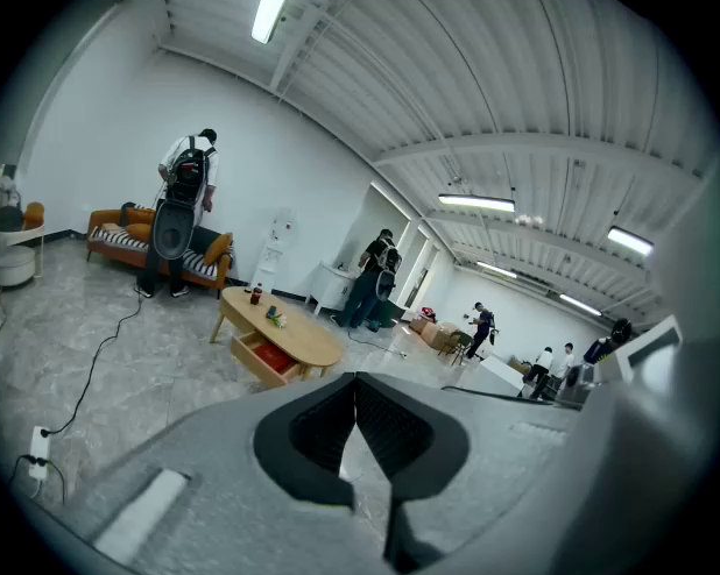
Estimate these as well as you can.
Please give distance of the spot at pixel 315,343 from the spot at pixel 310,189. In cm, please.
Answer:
Roughly 237 cm
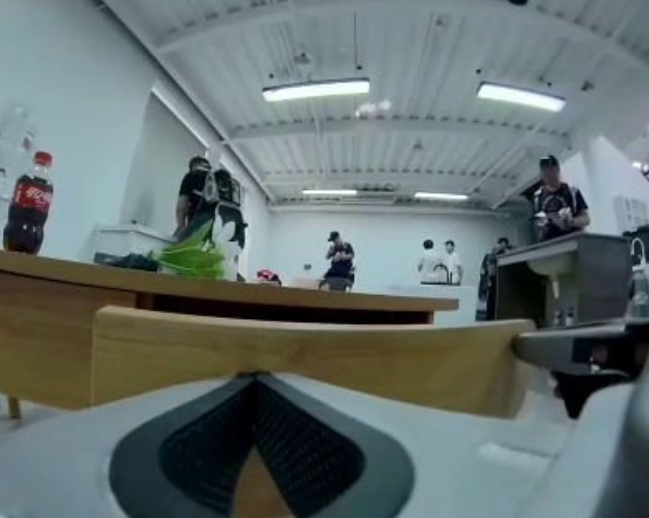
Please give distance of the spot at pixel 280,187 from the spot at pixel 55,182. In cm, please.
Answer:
Roughly 480 cm
